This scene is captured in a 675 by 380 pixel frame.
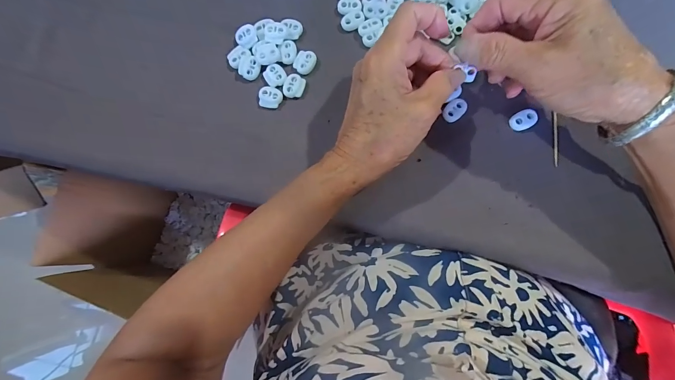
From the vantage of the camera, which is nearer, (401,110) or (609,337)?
(401,110)

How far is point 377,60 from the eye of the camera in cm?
21.0

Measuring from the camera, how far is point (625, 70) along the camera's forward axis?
0.178 m

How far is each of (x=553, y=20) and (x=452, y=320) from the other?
0.689 ft

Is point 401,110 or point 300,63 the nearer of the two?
point 401,110

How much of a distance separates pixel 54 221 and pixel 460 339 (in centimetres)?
73.4

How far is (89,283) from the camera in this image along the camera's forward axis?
25.98 inches

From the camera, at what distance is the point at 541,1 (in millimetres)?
192

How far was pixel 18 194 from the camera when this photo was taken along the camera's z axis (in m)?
0.747

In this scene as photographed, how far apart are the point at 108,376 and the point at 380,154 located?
0.246 meters

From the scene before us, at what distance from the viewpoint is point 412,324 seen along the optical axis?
0.228 meters

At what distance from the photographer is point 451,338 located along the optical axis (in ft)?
0.678

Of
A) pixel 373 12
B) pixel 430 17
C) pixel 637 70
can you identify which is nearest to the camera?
pixel 637 70

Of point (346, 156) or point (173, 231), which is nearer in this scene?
point (346, 156)

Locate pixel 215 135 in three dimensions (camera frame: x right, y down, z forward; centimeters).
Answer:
(-21.9, -9.9, 55.5)

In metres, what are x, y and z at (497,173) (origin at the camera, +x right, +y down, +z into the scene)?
(0.135, -0.014, 0.260)

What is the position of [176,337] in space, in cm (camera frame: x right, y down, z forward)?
(-11.6, 10.7, 22.3)

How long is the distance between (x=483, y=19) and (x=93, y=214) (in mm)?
767

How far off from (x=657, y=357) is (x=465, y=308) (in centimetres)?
20.8

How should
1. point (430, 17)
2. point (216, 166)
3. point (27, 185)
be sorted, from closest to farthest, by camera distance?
point (430, 17)
point (216, 166)
point (27, 185)

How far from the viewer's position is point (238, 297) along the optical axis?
233 mm

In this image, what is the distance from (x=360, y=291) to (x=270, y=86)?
0.656 ft

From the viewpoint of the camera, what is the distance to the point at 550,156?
0.258m
